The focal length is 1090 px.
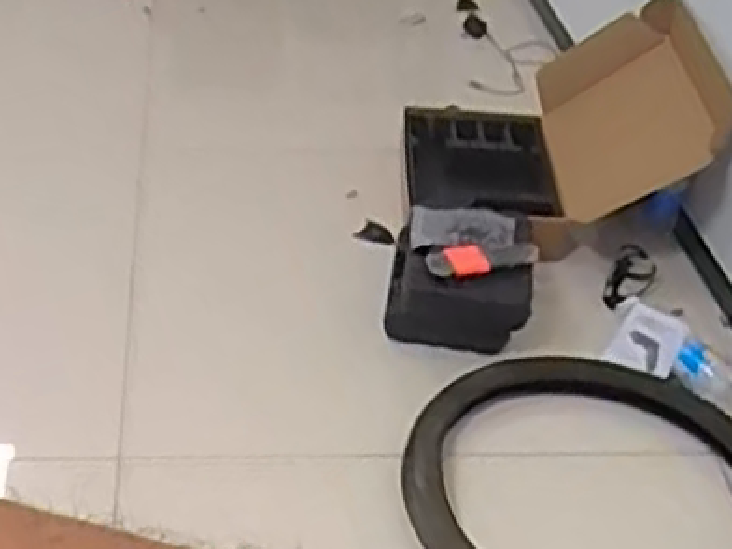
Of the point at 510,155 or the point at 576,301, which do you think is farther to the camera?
the point at 510,155

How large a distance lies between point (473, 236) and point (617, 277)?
0.855ft

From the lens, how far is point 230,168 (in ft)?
6.25

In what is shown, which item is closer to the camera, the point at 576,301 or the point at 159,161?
the point at 576,301

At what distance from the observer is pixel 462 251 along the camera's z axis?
1514 mm

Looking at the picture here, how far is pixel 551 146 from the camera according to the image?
1939mm

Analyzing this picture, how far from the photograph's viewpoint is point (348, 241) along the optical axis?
69.94 inches

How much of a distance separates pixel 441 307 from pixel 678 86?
63.9 cm

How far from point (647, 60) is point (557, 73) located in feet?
0.54

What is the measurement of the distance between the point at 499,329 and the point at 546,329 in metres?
0.15

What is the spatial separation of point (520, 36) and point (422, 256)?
3.430ft

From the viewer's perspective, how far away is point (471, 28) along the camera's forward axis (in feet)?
7.84

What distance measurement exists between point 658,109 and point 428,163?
1.302ft

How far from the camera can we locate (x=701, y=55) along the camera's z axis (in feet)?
6.36

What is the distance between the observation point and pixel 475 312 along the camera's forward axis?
153.8 centimetres

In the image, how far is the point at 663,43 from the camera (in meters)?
1.85

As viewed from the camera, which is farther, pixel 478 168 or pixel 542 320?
pixel 478 168

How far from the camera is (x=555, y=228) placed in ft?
5.64

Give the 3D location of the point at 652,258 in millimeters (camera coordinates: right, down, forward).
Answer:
(444, -24, 1754)

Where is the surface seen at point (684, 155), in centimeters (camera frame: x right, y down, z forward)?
(54.3, -20.3, 193.9)

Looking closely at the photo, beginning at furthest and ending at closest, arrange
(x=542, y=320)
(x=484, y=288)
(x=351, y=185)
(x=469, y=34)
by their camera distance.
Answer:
(x=469, y=34) → (x=351, y=185) → (x=542, y=320) → (x=484, y=288)

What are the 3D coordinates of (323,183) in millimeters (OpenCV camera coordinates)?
(-72, -153, 1844)

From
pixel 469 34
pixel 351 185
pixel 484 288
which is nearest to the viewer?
pixel 484 288
